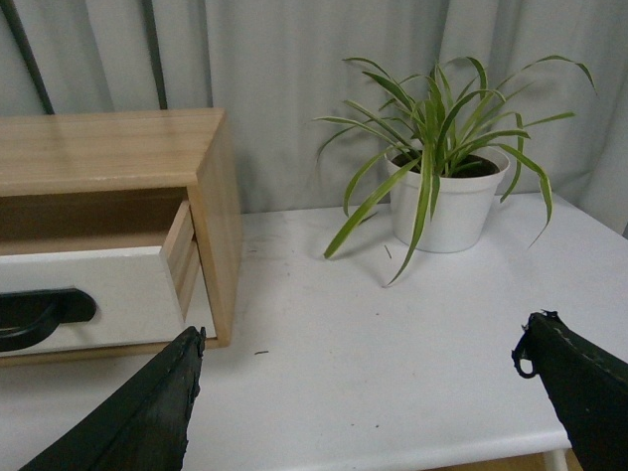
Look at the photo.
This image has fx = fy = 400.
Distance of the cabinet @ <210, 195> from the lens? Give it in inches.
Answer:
16.4 in
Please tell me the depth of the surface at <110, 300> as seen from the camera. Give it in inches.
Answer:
11.1 in
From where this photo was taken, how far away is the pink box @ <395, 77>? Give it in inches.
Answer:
no pink box visible
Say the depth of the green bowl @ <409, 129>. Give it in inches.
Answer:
not in frame
